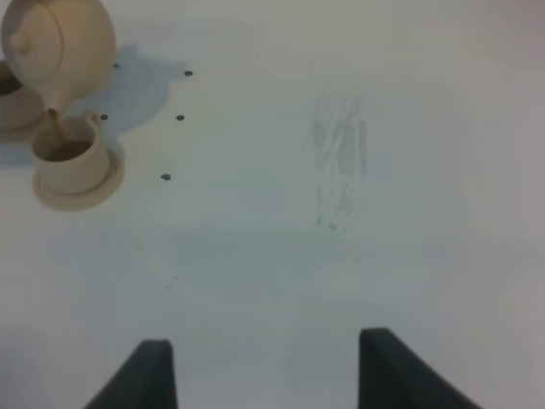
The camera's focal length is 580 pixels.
Input: how far ahead of the gripper tips is the teapot at column 56, row 31 along its axis
Report lengths in centimeters. Number only.
Output: 33.0
Input: how much do we translate the arm in the plane normal to the approach direction to target the teapot at column 56, row 31
Report lengths in centimeters. Number only. Count right and down as positive.
Output: -12.0, -3.3
